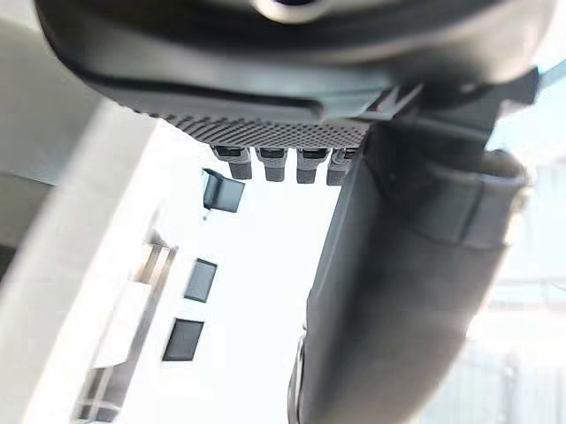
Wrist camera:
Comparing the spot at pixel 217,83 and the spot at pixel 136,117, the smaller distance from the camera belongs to the spot at pixel 217,83.
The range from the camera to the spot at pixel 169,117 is 0.06 m.
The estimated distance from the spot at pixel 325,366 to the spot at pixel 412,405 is 0.02 m.
